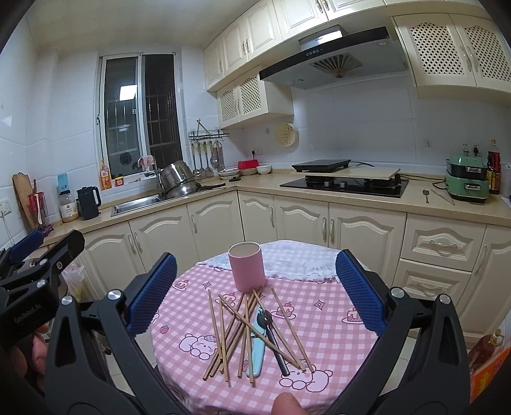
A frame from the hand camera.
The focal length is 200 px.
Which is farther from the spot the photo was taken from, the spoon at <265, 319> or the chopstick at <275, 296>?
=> My answer is the chopstick.
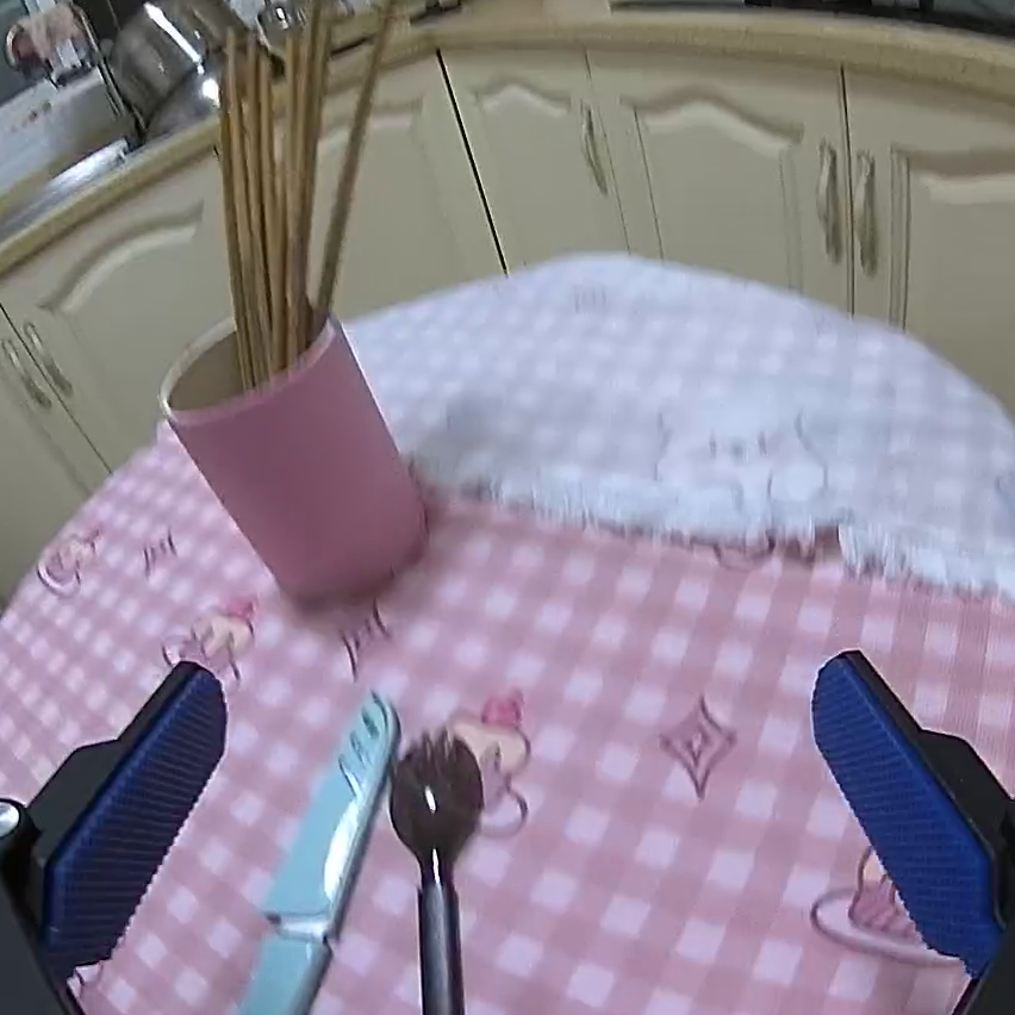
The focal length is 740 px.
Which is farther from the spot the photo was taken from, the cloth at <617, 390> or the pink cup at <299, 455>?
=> My answer is the cloth.
